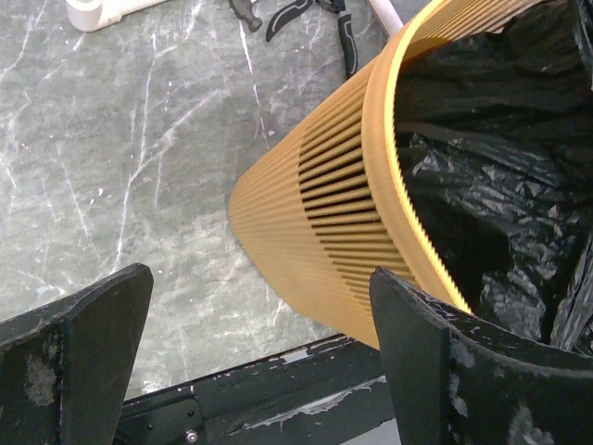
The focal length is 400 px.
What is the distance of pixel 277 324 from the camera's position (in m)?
0.46

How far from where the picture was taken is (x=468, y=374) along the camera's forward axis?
2.95 inches

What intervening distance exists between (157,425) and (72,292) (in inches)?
6.12

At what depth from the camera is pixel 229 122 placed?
466 mm

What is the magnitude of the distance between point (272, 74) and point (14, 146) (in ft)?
0.97

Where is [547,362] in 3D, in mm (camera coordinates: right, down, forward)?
(40, 23, 66)

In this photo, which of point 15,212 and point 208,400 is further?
point 208,400

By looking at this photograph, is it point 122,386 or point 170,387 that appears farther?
point 170,387

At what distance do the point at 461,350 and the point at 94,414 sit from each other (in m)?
0.09

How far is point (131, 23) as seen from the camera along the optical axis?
43.5 cm

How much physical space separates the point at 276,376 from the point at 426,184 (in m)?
0.30

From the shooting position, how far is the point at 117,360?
4.51 inches

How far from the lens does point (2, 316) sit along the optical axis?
13.79 inches

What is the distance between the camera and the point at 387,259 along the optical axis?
0.641ft

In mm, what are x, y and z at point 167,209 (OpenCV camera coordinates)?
(-139, -13, 424)

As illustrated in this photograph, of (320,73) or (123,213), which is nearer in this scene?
(123,213)

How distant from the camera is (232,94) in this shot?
472 millimetres

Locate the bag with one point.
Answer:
[523, 185]
